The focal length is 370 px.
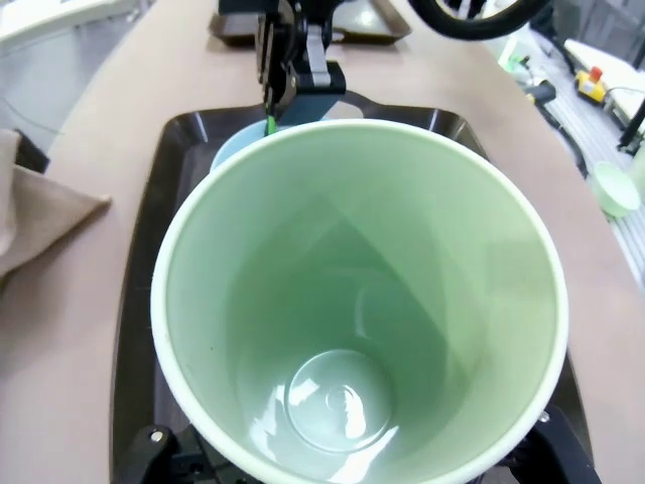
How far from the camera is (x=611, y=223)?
0.515 m

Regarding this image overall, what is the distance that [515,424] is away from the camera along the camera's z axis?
6.1cm

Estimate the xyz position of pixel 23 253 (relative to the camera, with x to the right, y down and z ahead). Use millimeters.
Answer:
(-248, 5, 232)

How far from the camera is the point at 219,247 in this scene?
104mm

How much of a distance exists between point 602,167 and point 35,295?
0.827 metres

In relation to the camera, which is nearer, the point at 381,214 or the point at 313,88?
the point at 381,214

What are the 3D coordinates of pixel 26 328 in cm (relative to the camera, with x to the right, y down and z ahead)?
(-23.0, 6.2, 21.4)

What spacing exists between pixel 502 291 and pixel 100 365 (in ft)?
0.787

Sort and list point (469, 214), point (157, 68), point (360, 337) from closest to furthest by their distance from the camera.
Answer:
point (469, 214)
point (360, 337)
point (157, 68)

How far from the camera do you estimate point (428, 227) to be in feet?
0.389

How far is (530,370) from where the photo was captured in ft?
0.242

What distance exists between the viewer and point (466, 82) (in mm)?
431

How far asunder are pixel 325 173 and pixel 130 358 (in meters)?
0.169

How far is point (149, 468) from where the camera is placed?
0.243ft

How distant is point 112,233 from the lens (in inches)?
10.47

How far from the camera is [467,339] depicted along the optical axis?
11.8 cm

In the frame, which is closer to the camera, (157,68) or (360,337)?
(360,337)

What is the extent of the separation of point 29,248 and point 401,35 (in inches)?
19.86

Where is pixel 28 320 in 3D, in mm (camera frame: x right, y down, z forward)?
(-230, 57, 217)

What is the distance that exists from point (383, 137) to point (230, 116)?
0.823ft

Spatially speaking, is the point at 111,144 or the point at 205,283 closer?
the point at 205,283

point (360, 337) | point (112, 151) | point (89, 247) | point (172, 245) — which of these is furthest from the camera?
point (112, 151)

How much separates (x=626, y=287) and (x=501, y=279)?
0.299 metres
